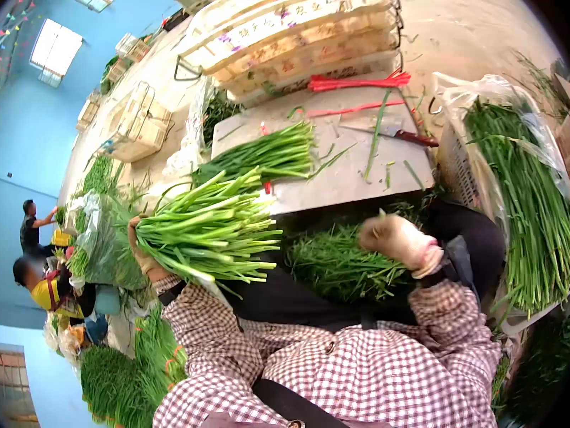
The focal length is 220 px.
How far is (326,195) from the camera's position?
549mm

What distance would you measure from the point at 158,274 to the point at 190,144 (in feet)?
2.300

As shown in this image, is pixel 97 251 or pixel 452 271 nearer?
pixel 452 271

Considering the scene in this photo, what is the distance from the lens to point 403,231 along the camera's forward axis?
12.06 inches

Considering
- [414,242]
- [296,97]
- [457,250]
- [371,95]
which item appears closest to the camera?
[457,250]

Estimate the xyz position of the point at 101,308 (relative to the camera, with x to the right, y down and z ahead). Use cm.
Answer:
(-174.5, 91.0, 139.8)

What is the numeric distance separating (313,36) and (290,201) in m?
0.507

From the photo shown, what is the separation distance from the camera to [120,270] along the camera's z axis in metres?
0.996

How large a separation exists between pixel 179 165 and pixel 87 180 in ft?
7.661

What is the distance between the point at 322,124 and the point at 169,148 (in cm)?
137.2

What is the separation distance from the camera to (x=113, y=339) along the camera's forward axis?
4.348 ft

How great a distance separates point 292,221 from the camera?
738 mm

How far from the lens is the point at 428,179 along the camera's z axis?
1.493 ft

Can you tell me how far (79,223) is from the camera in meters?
1.768

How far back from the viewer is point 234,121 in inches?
29.74

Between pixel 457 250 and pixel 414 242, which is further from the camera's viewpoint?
pixel 414 242

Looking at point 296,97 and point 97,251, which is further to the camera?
point 97,251

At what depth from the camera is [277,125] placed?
0.661 m

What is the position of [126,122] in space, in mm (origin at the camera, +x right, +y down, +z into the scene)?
(-1072, -642, 1116)

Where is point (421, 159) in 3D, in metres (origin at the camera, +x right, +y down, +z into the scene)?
(0.350, -0.140, 0.466)

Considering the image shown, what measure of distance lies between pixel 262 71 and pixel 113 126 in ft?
5.776

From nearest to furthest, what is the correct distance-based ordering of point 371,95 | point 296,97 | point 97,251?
point 371,95 < point 296,97 < point 97,251

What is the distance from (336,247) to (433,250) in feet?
1.119
